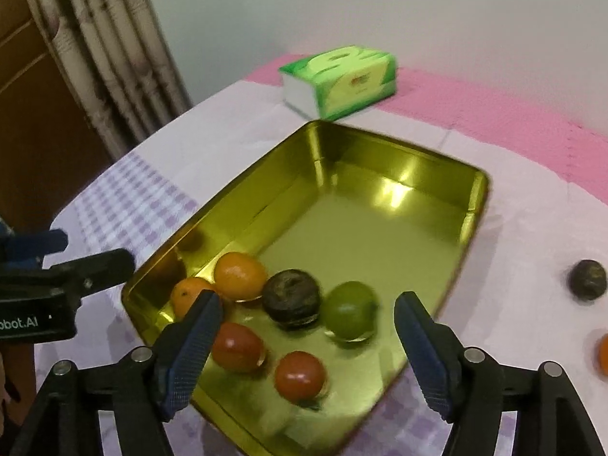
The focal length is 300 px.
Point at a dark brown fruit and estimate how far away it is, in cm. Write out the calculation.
Position in the image: (291, 297)
Opposite edges: (262, 305), (321, 293)
Apparent size = sqrt((321 - 262)^2 + (305 - 293)^2) = 60 px
Physical size: about 4.0 cm
Distance from the camera = focal length * physical size / apparent size = 300 * 4.0 / 60 = 20.0 cm
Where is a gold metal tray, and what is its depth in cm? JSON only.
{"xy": [402, 160], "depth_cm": 24.2}
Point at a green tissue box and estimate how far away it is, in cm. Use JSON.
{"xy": [339, 80], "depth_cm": 32.8}
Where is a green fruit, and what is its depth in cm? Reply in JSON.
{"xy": [350, 310], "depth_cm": 16.1}
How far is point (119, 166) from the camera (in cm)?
40.9
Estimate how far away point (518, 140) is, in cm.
27.4
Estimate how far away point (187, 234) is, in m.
0.216
